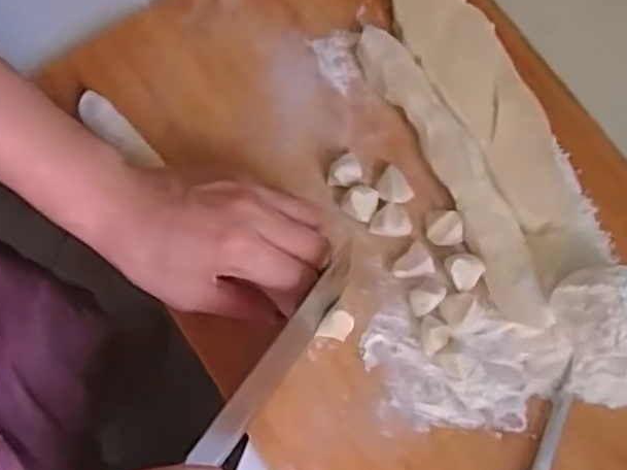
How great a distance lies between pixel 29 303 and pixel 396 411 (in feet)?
1.16

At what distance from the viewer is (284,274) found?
393 millimetres

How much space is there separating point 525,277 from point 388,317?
8.8 cm

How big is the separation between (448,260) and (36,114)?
257 millimetres

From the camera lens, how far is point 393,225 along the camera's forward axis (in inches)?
17.89

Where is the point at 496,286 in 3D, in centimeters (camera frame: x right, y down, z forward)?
(11.6, 3.3, 45.1)

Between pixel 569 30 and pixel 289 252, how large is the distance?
53.4cm

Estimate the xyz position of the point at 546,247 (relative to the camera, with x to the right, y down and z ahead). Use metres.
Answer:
(0.151, 0.009, 0.465)

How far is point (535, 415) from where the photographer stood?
0.44 m

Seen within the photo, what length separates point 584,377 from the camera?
440 mm

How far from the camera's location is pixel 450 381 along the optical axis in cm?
44.3

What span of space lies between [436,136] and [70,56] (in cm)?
25.5

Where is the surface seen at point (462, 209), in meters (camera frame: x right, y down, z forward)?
(0.094, -0.015, 0.453)

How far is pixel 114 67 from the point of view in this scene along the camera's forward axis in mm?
495

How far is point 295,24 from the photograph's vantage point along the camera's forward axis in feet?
1.66

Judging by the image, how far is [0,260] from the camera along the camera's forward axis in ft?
1.89

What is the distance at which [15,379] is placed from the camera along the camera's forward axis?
0.60 m

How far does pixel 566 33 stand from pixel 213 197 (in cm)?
55.0
